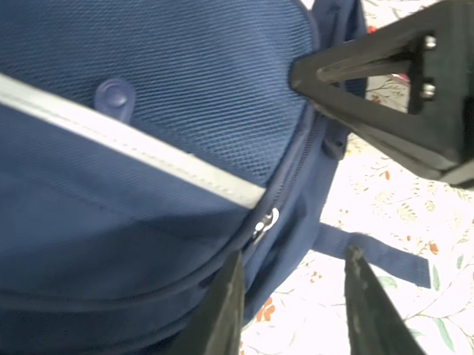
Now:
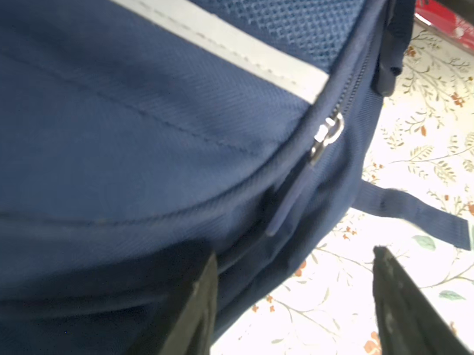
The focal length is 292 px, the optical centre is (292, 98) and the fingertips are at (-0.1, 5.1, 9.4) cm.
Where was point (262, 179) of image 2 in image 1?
[216, 262]
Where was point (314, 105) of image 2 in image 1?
[254, 209]
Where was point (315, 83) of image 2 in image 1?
[255, 195]
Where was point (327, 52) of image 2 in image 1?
[265, 173]
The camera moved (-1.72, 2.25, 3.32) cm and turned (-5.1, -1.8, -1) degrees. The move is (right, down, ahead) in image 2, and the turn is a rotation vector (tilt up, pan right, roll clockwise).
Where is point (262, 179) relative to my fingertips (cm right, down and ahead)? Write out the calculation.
Same point in image 1: (216, 262)
Lens distortion: small, but non-square pixels can throw off triangulation
Estimated depth ~ 8.3 cm
Right of the camera = (x - centre x) * depth / focal length = (262 - 292) * 8.3 / 292 = -0.9 cm
Down from the camera = (y - centre y) * depth / focal length = (179 - 98) * 8.3 / 292 = 2.3 cm
From the fingertips = (right, down, depth) - fingertips = (-0.9, 2.3, 8.3) - (-0.1, 5.1, 9.4) = (-0.8, -2.8, -1.1) cm
Between the fingers? no
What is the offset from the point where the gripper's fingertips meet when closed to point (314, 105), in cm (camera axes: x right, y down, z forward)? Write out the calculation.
Same point in image 1: (254, 209)
Lens distortion: small, but non-square pixels can throw off triangulation
Estimated depth ~ 8.6 cm
Right of the camera = (x - centre x) * depth / focal length = (314 - 292) * 8.6 / 292 = 0.6 cm
Down from the camera = (y - centre y) * depth / focal length = (105 - 98) * 8.6 / 292 = 0.2 cm
From the fingertips = (right, down, depth) - fingertips = (0.6, 0.2, 8.6) - (-0.1, 5.1, 9.4) = (0.7, -4.9, -0.8) cm
Between the fingers? no
